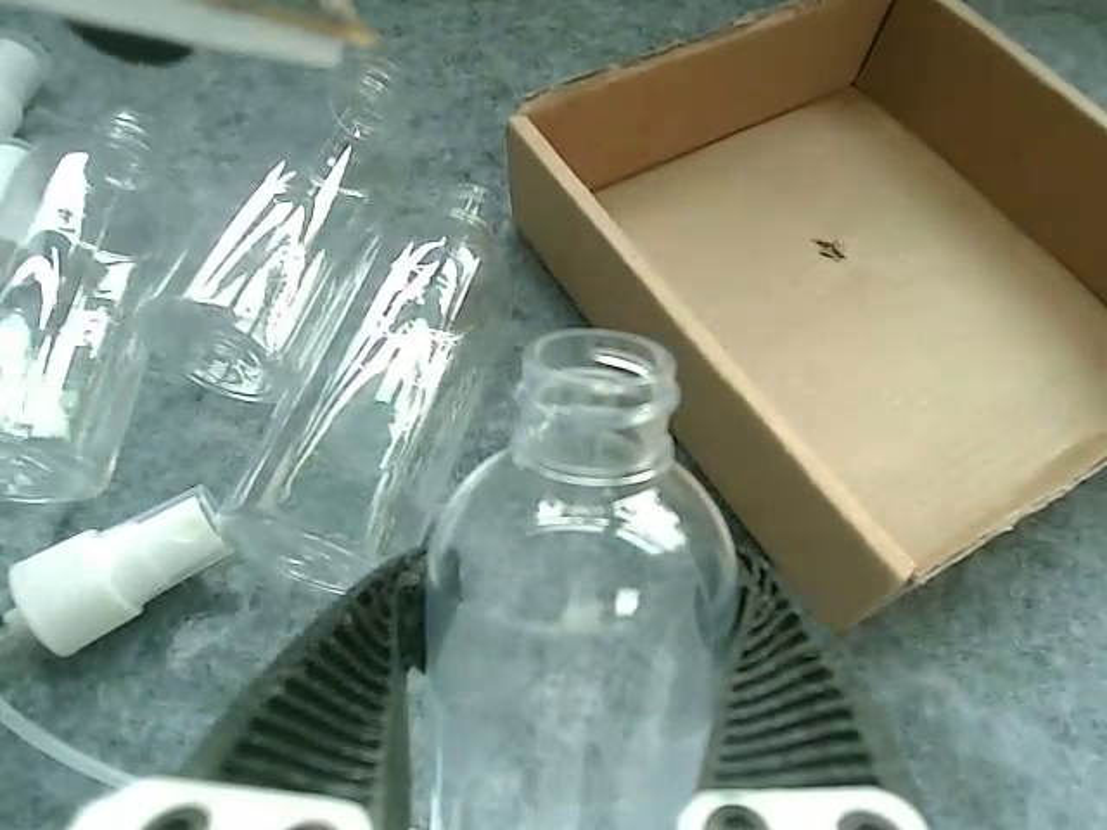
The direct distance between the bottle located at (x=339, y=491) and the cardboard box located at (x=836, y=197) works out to 18 cm.
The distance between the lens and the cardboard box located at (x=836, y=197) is 26 cm.
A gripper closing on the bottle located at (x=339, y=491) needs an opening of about 5 cm.
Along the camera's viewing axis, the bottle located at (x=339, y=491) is 20 cm out.
